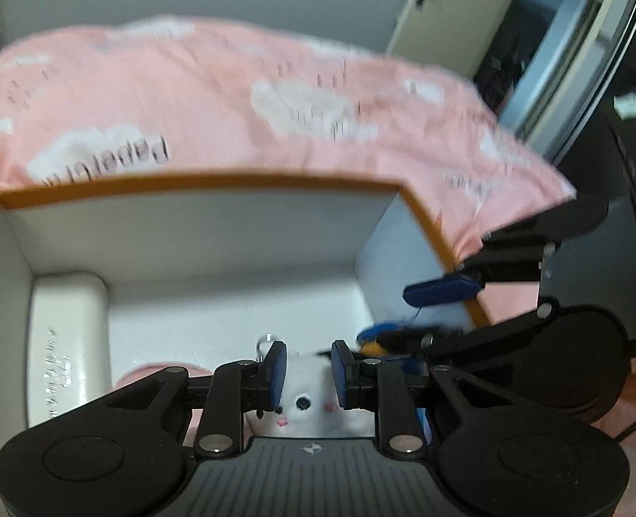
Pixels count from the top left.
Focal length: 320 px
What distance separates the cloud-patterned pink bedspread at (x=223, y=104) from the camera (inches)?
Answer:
13.0 inches
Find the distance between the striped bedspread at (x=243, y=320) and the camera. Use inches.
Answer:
I can't spot any striped bedspread.
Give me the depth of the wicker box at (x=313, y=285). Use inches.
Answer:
The camera can't see the wicker box from here.
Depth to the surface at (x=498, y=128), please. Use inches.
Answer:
36.3 inches
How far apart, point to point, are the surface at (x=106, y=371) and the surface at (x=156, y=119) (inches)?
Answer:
9.9 inches
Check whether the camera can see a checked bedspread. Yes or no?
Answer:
No
